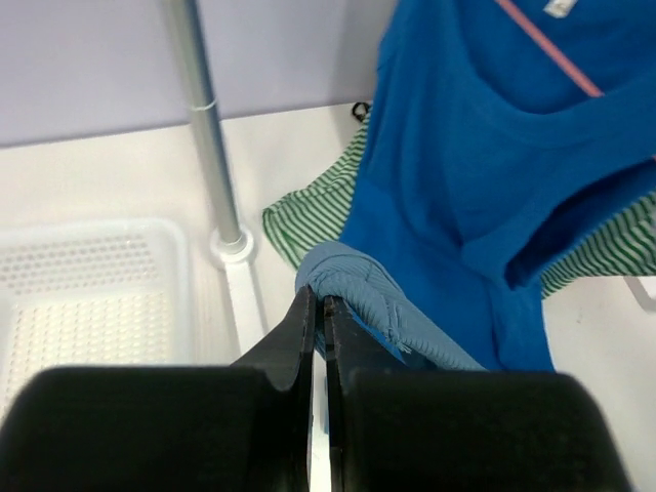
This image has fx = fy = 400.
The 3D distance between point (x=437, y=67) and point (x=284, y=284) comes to 0.296 metres.
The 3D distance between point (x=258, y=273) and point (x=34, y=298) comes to 0.261 metres.
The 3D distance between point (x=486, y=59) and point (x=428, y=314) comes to 0.278 metres.
